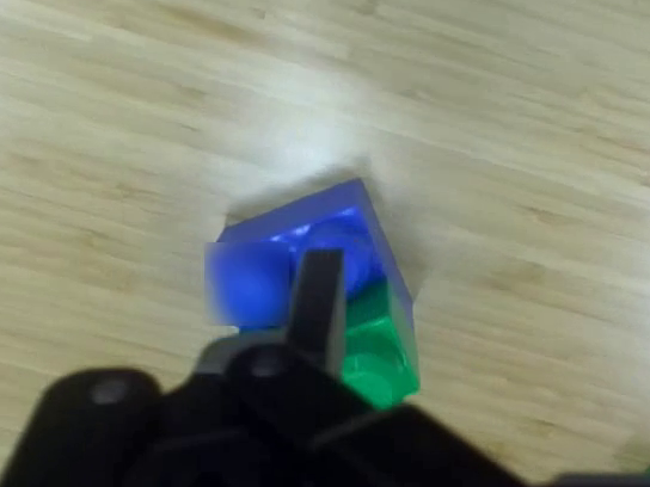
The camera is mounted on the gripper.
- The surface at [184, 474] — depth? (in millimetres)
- 114 mm
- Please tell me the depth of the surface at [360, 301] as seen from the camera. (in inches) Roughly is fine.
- 12 in
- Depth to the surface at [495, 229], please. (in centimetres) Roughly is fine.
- 36 cm
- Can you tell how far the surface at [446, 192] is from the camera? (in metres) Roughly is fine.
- 0.36 m
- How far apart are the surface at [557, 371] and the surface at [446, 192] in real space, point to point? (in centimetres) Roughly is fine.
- 10 cm
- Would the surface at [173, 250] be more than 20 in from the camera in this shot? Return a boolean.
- false
